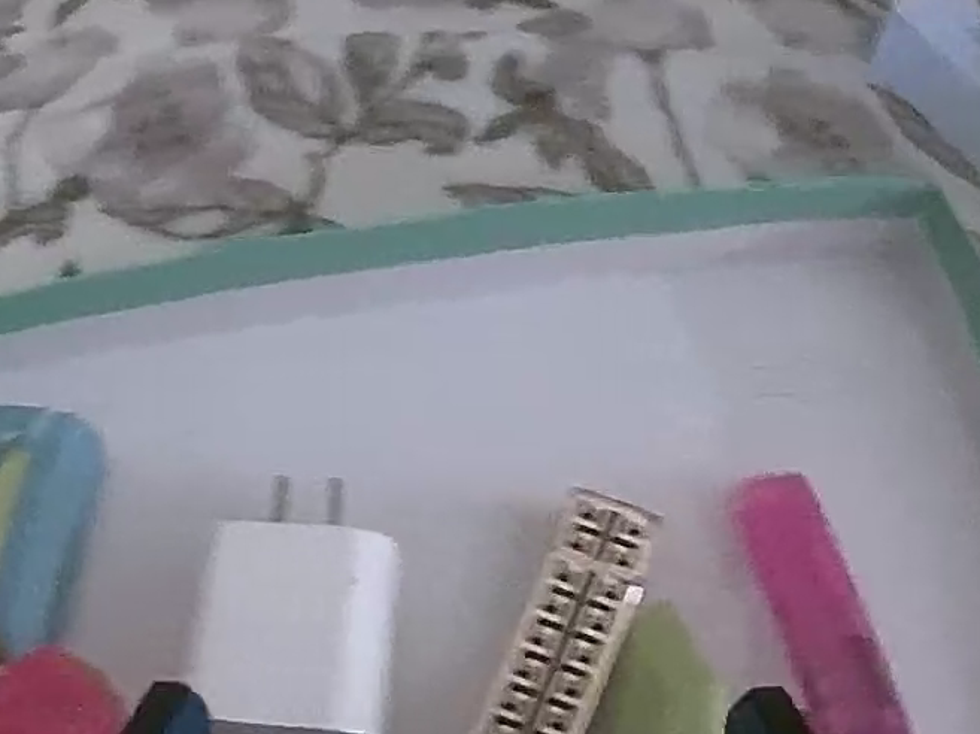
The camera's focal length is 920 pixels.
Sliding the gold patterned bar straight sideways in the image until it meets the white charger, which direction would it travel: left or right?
left
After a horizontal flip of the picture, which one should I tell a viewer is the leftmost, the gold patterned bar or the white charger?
the gold patterned bar
